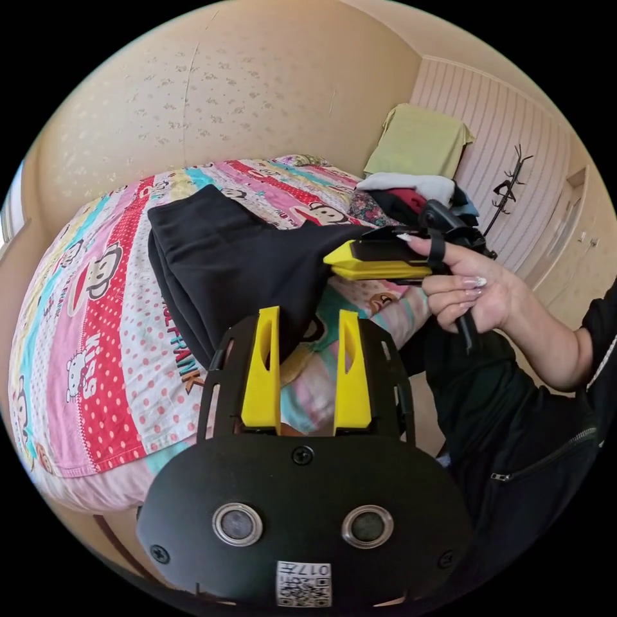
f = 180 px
The distance between the camera and the point at [322, 309] comes out to 24.4 centimeters.
The distance of the point at [378, 221] from the point at [232, 362] is about 62.7 centimeters.
Seen from the camera, the point at [364, 372] lies at a depth of 8.0 centimeters.
The camera sees the point at [252, 328] at a depth of 10.2 centimeters.
Of the point at [270, 385] and the point at [167, 396], nearest the camera position is the point at [270, 385].
Looking through the camera, the point at [232, 362] is about 8.2 centimeters away.
The 3D distance between the point at [167, 396] and the point at [364, 372] comes to 18.5 centimeters.
The point at [378, 221] appears at a camera distance of 53.8 centimeters.
